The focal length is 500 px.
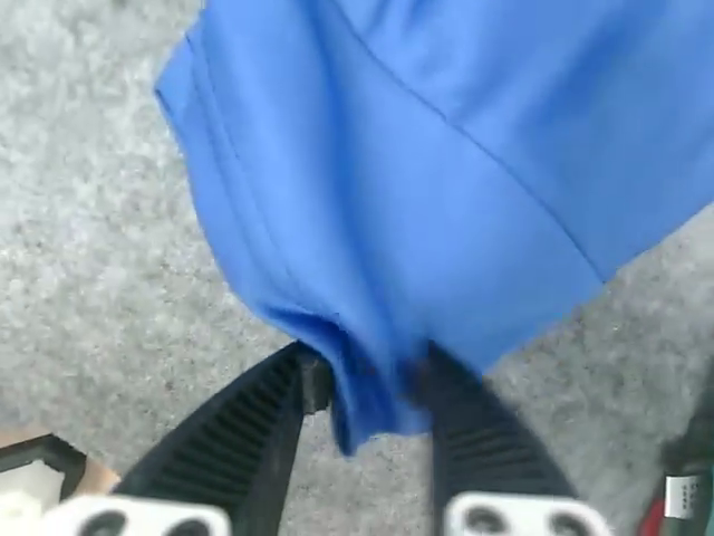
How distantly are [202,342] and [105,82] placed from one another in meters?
0.08

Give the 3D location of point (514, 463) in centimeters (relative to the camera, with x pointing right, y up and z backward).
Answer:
(2.5, -3.3, -8.7)

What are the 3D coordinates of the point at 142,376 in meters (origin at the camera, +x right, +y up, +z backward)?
(-0.069, -0.033, -0.154)

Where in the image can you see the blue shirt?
[447,168]

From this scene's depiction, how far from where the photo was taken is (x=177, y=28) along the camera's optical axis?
12.9cm

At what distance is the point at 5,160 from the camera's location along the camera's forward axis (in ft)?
0.43

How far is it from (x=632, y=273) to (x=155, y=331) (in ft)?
0.51

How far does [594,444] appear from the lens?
18.9 cm

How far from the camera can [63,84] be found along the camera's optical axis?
128mm

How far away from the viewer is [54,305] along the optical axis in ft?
0.47

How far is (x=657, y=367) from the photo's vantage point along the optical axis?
0.18 meters

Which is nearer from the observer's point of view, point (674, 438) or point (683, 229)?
point (683, 229)

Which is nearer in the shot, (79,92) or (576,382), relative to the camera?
(79,92)

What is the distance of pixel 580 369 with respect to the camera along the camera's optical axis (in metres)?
0.18

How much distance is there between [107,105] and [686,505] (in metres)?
0.23

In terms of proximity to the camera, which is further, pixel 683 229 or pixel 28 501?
pixel 683 229

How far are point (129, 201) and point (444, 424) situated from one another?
0.10m

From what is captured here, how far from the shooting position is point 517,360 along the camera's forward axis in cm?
17.3
